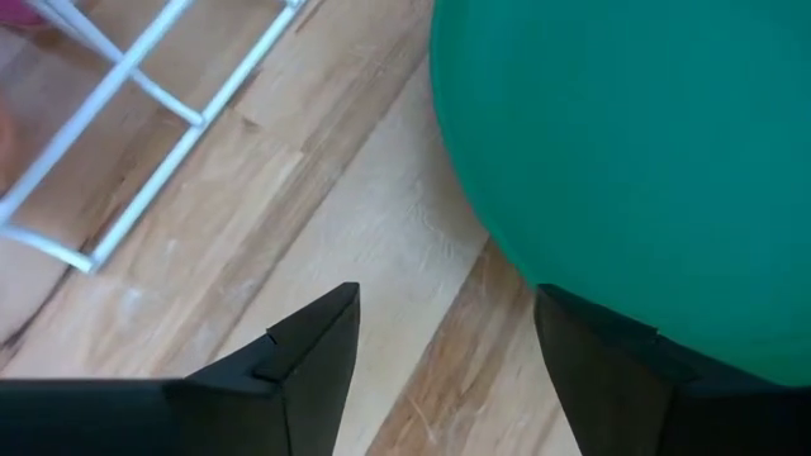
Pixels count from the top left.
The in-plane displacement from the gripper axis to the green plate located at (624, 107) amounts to 3.5 in to the right and 1.8 in up.
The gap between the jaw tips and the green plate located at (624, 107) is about 5.6 in.
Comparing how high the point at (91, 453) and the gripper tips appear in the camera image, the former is lower.
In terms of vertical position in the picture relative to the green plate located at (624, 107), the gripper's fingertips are further down.
